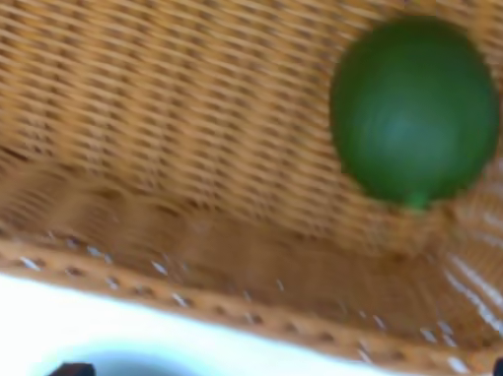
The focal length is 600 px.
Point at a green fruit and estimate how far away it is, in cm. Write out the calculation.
Pixel: (414, 97)
Endpoints: (382, 26), (444, 197)
Span in the image = √((444 - 382)² + (197 - 26)²) = 182 px
Real span ≈ 6.7 cm
Distance from the camera = focal length × real span / span in the image = 600 × 6.7 / 182 = 22.1 cm
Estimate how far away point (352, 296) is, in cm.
22.7
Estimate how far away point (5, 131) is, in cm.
23.5
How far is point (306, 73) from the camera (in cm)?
23.3
